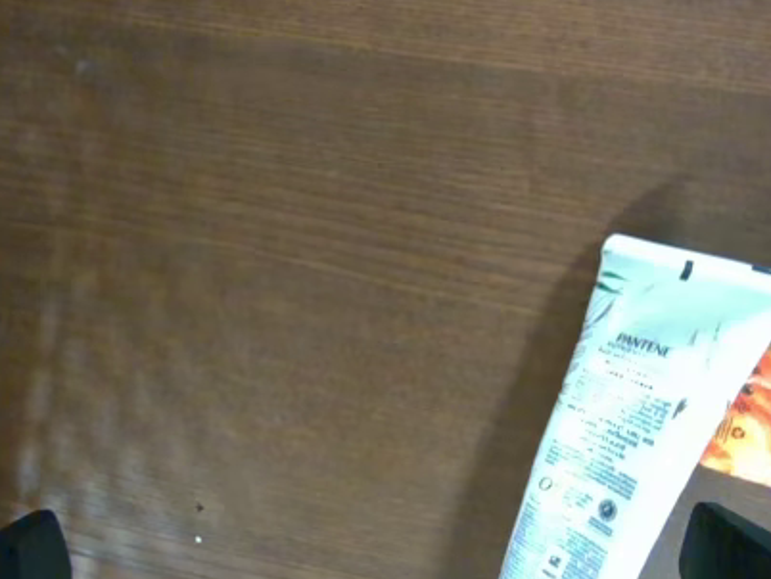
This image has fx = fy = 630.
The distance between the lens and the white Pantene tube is 23 centimetres.
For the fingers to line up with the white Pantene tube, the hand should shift 12 centimetres right.
